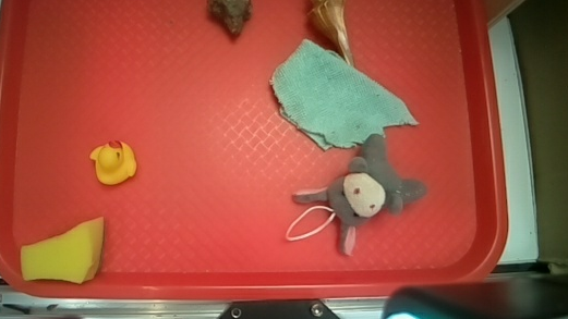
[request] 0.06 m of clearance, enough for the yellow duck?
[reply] yep
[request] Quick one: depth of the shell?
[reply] 0.277 m
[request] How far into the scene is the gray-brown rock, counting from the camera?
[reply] 0.277 m
